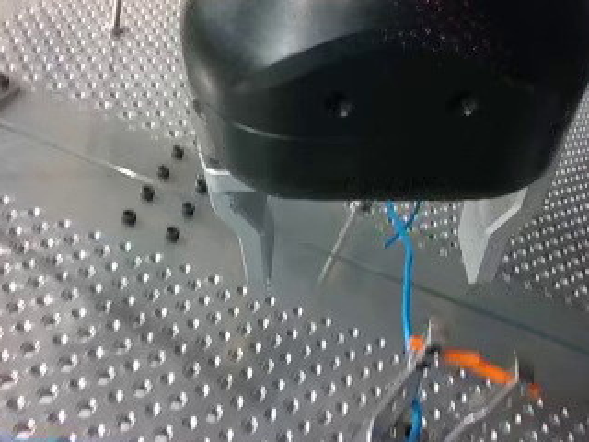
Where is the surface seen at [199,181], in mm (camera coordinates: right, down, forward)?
(-73, -31, 439)

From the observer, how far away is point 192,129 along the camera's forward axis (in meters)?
0.494

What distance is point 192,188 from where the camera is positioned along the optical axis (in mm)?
435

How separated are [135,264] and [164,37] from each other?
32.3cm

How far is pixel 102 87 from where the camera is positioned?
498 millimetres

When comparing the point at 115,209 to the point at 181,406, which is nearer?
the point at 181,406

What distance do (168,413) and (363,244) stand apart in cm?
21.4

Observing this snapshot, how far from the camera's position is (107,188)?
40.6 centimetres

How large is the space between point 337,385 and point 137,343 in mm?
121

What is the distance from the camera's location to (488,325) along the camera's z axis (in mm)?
424

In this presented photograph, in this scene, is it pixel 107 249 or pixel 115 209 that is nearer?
pixel 107 249

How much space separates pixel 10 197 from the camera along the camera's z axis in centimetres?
37.3

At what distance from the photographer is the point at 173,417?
0.295 metres

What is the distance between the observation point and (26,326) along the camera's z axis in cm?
31.1

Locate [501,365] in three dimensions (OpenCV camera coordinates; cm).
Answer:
(15.0, 10.5, 39.6)

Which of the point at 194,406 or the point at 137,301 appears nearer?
the point at 194,406

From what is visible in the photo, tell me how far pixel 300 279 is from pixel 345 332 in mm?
51
